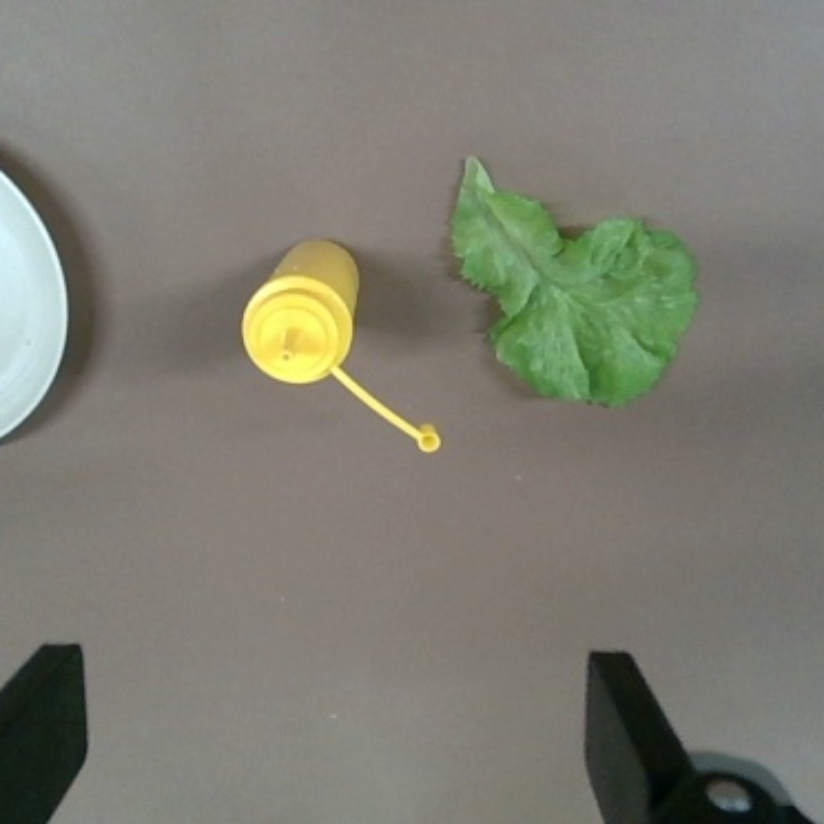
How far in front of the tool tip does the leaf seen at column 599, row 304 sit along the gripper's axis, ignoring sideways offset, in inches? Around 13.5 in to go.
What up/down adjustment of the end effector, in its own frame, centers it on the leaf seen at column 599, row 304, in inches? It's 2.0 in up in the gripper's frame.
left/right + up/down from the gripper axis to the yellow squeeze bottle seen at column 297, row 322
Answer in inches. It's 1.2 in left and 2.0 in up.
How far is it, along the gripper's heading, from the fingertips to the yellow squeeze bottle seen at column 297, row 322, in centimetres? I'd say 20.1 cm.
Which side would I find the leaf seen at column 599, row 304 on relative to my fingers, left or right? For the leaf seen at column 599, row 304, it's right.
